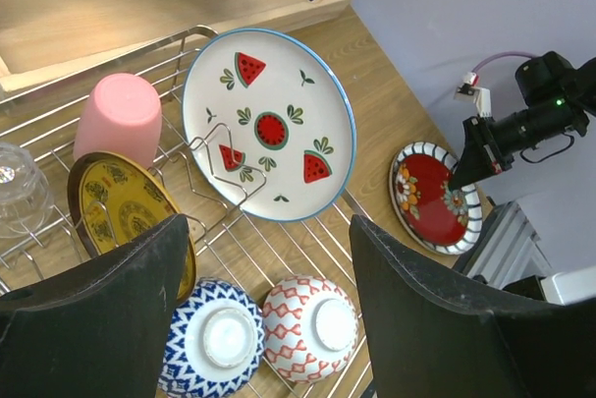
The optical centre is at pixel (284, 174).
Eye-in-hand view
**Where does the matte pink cup lie, in inches, relative to the point between the gripper's closed fingertips? Use camera axes x right, y down, z forward.**
[-5.0, -2.4, 6.2]

